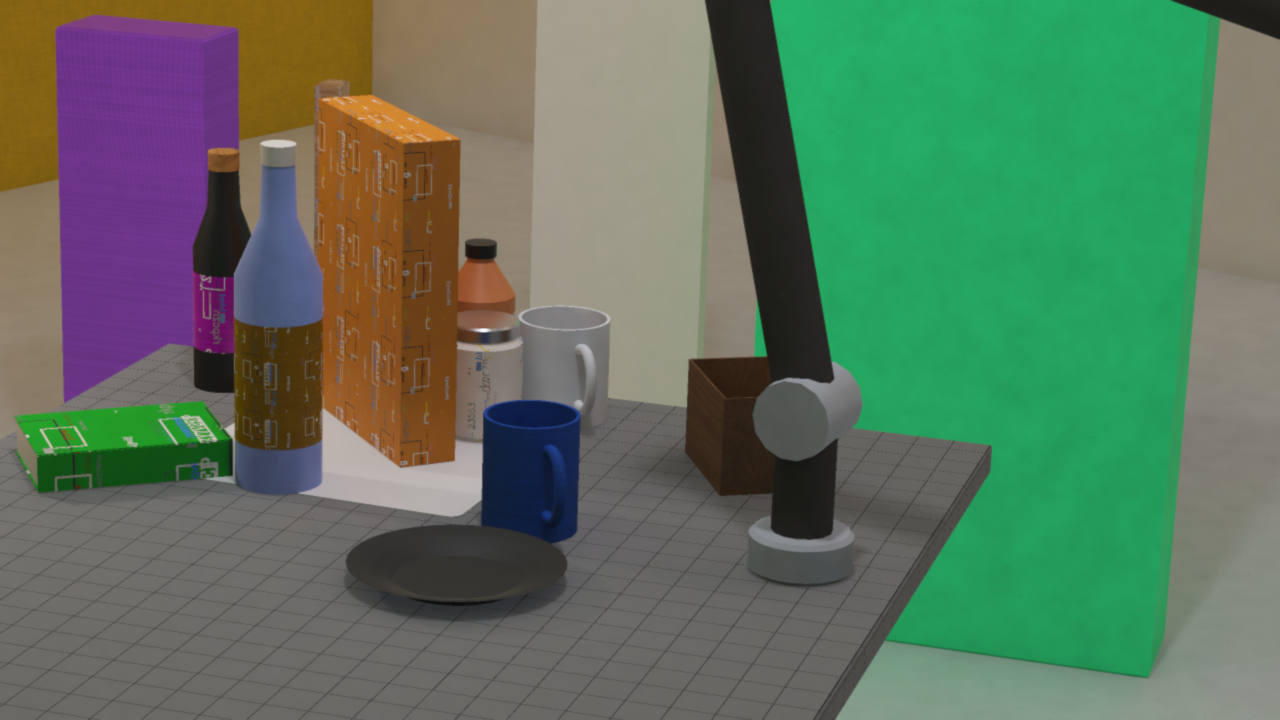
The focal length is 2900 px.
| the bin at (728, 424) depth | 2.53 m |
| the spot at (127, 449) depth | 2.50 m |
